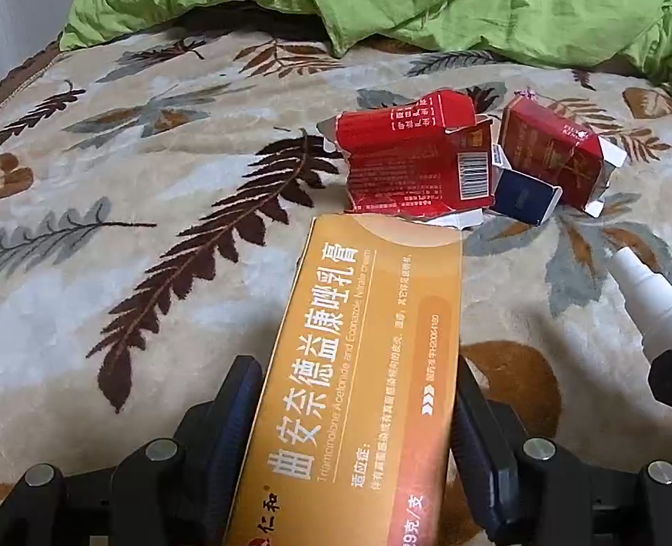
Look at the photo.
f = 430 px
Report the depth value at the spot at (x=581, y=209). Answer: 26.5 cm
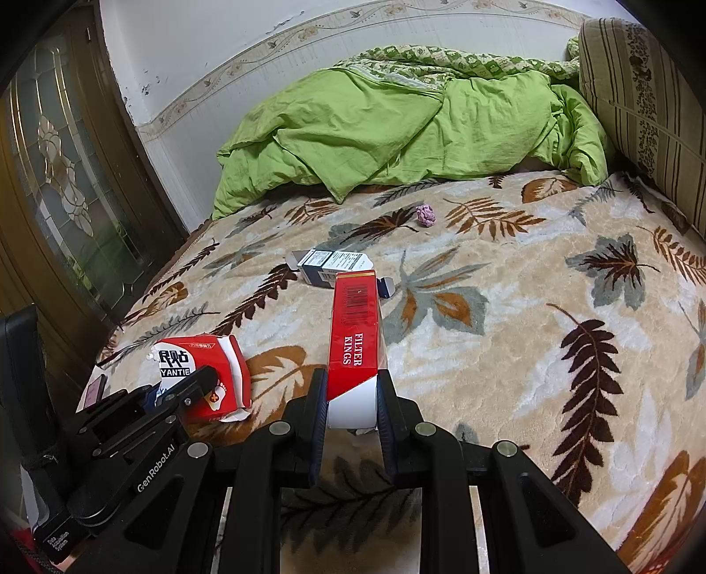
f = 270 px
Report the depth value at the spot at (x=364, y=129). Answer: 47.9 cm
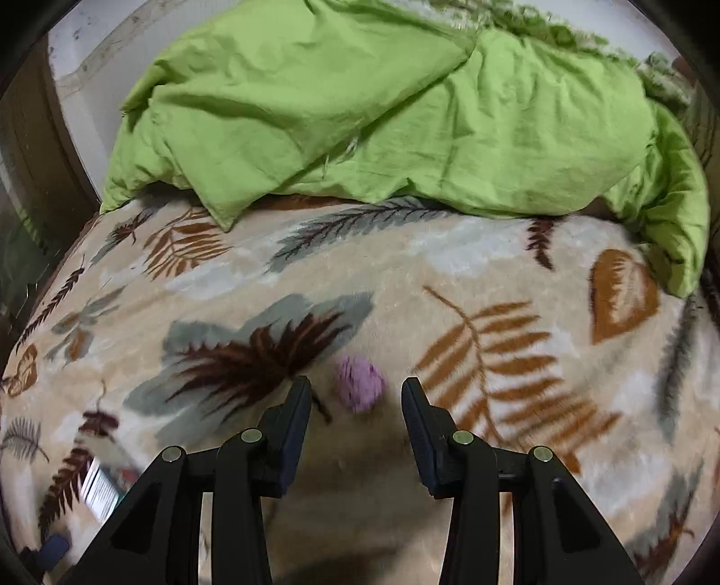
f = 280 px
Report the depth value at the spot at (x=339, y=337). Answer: 17.6 cm
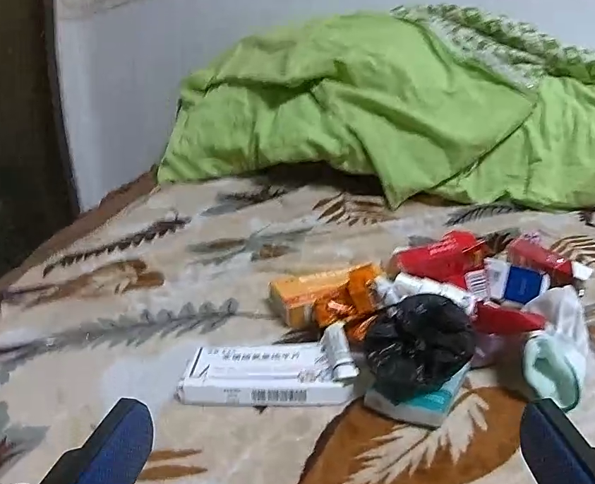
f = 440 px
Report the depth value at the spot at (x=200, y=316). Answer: 39.4 cm
